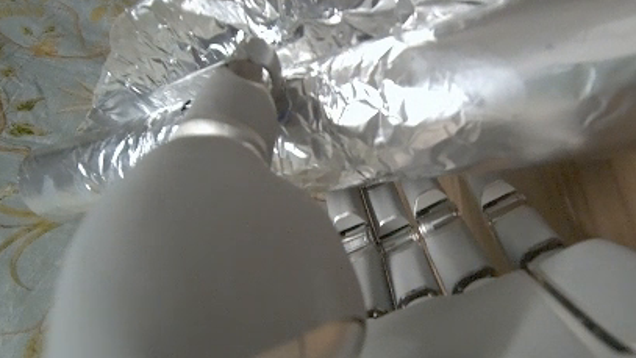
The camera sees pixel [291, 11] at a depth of 12cm.
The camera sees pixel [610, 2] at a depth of 7cm.
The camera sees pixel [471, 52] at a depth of 9cm.
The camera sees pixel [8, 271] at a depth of 45cm.
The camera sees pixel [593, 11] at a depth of 7cm.
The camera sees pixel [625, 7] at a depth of 7cm.
